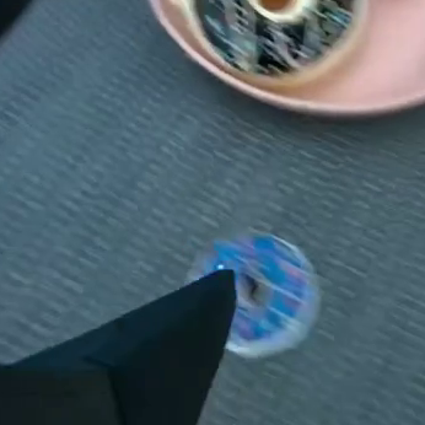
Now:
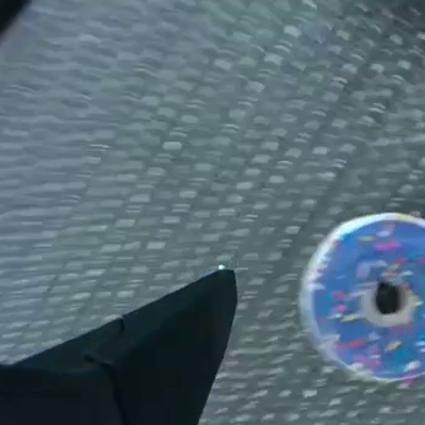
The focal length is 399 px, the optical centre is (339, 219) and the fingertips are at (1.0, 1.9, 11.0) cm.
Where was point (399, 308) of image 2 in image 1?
[263, 297]
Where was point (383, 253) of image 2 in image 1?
[245, 254]
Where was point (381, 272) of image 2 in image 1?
[246, 268]
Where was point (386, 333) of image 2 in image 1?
[257, 312]
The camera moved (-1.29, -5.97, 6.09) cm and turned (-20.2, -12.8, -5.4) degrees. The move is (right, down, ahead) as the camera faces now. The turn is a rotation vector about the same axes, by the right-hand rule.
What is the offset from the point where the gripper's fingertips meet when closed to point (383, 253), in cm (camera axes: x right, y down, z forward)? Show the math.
Match in image 1: (245, 254)
Lens distortion: small
Without the rotation = (245, 254) rotated by (20.2, 12.8, 5.4) degrees = (339, 106)
Disparity in y = 106 - 253 = -147 px
Pixels from centre = 106 - 219 = -113 px
Depth = (focal length * move down - pixels from centre * move ahead) / disparity = (399 * (-5.97) - (-113) * 6.09) / (-147) = (-2382.03 - (-688.17)) / (-147) = -1693.86 / (-147) = 11.5 cm
Right of the camera = (x - centre x) * depth / focal length = (383 - 339) * 11.5 / 399 = 1.3 cm
Down from the camera = (y - centre y) * depth / focal length = (253 - 219) * 11.5 / 399 = 1.0 cm
From the fingertips = (right, down, depth) - fingertips = (1.3, 1.0, 11.5) - (1.0, 1.9, 11.0) = (0.3, -0.9, 0.5) cm
Is that point where the fingertips would close? maybe
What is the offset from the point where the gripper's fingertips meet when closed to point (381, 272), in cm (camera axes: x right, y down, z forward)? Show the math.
Match in image 1: (246, 268)
Lens distortion: small
Without the rotation = (246, 268) rotated by (20.2, 12.8, 5.4) degrees = (339, 121)
Disparity in y = 121 - 272 = -151 px
Pixels from centre = 121 - 219 = -98 px
Depth = (focal length * move down - pixels from centre * move ahead) / disparity = (399 * (-5.97) - (-98) * 6.09) / (-151) = (-2382.03 - (-596.82)) / (-151) = -1785.21 / (-151) = 11.8 cm
Right of the camera = (x - centre x) * depth / focal length = (381 - 339) * 11.8 / 399 = 1.2 cm
Down from the camera = (y - centre y) * depth / focal length = (272 - 219) * 11.8 / 399 = 1.6 cm
From the fingertips = (right, down, depth) - fingertips = (1.2, 1.6, 11.8) - (1.0, 1.9, 11.0) = (0.2, -0.3, 0.8) cm
Is that point where the fingertips would close? maybe
